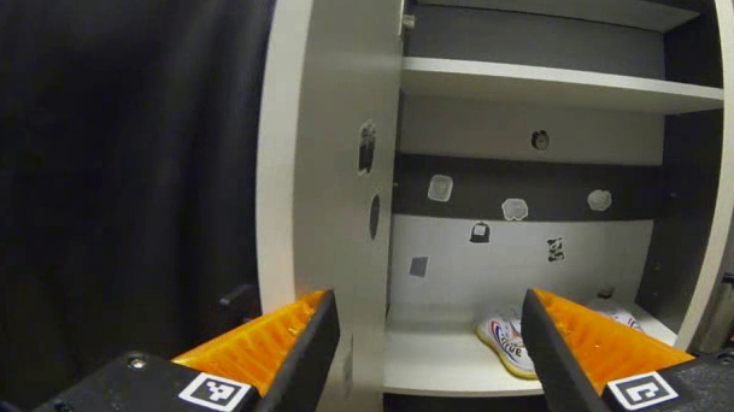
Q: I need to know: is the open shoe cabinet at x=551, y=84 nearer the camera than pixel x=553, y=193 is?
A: Yes
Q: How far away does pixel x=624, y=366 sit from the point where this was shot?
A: That's 8.2 cm.
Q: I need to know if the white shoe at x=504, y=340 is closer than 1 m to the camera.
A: Yes
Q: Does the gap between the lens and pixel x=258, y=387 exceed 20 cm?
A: No
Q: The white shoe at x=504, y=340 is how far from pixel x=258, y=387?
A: Approximately 50.4 cm.
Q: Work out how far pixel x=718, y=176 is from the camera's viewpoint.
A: It's roughly 39.2 cm from the lens.
